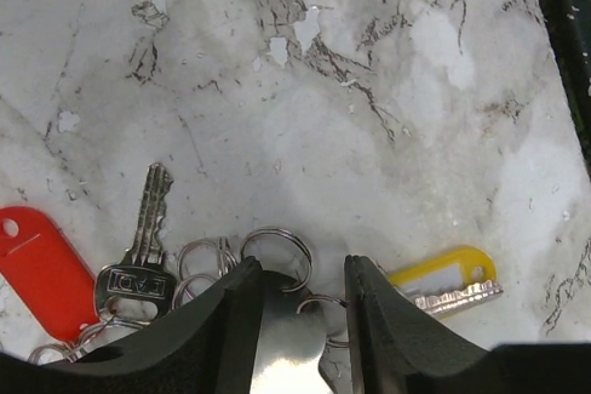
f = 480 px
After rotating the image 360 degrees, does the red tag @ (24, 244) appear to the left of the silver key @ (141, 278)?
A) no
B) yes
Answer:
B
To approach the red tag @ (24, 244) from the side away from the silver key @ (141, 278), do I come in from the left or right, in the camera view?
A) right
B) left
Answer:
B
